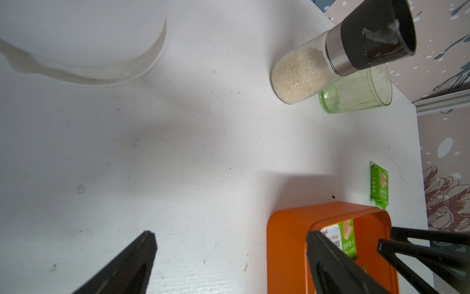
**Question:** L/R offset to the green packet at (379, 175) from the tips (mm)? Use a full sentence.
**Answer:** Compared with the fingertips, the green packet at (379, 175) sits off to the side by 306 millimetres to the right.

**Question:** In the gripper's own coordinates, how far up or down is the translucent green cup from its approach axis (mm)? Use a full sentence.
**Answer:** Seen from the wrist camera, the translucent green cup sits off the gripper axis vertically, at 46 millimetres up.

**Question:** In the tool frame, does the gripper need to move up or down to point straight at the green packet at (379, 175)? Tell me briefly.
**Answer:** It's down in the gripper's frame.

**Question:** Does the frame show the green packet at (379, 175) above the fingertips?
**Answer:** Yes.

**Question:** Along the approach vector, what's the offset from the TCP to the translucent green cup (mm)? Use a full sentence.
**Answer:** Projected onto the approach axis, the distance from the fingertips to the translucent green cup comes to 171 millimetres.

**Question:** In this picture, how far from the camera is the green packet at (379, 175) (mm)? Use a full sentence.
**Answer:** Measured from the camera, the green packet at (379, 175) is 341 millimetres away.

